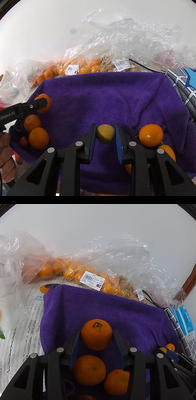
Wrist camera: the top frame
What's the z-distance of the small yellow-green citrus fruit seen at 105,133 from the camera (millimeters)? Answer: About 103 mm from the camera.
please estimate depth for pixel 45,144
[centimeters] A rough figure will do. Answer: I'd estimate 12 cm.
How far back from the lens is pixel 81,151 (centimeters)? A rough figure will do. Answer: It's roughly 7 cm from the lens.
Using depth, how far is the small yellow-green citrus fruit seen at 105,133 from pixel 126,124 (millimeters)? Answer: roughly 45 mm
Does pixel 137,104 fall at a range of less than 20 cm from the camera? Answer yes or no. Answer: yes
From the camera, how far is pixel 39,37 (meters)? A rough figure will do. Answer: Maybe 0.31 m.
